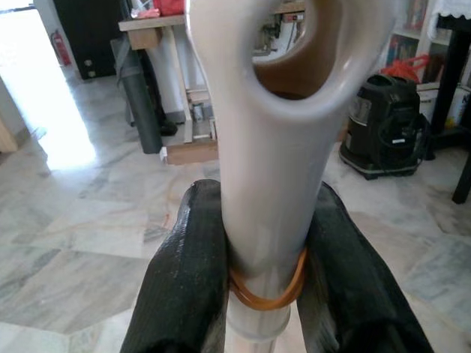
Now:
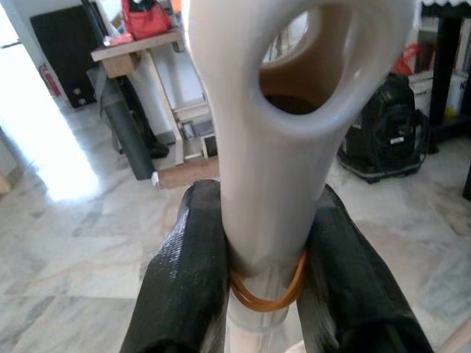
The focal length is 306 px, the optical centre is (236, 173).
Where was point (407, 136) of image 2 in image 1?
[408, 138]
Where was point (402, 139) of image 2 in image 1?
[403, 140]
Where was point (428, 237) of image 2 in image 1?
[416, 232]
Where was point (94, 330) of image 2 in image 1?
[98, 282]
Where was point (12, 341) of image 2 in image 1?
[19, 283]
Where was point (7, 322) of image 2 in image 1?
[15, 267]
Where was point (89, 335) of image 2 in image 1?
[93, 286]
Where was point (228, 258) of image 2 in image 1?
on the gripper
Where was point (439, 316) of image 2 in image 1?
[418, 299]
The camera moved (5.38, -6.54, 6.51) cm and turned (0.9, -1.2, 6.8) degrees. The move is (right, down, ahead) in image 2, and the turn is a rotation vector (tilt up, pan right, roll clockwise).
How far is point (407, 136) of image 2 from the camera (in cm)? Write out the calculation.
Same point in image 1: (408, 138)
Lens distortion: small
With the camera's turn undone = (408, 138) rotated by (-0.9, 1.2, -6.8) degrees = (411, 122)
Shift in y = 122 - 136 = -14 px
Pixels from centre = 122 - 173 = -51 px
Depth = (focal length × move down - pixels from centre × move ahead) / shift = (306 × (-6.54) - (-51) × 6.51) / (-14) = (-2001.24 - (-332.01)) / (-14) = -1669.23 / (-14) = 119.2 cm
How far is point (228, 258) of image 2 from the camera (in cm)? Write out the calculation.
Same point in image 1: it moves with the camera, so can't triangulate
Estimated depth ≈ 6.8 cm
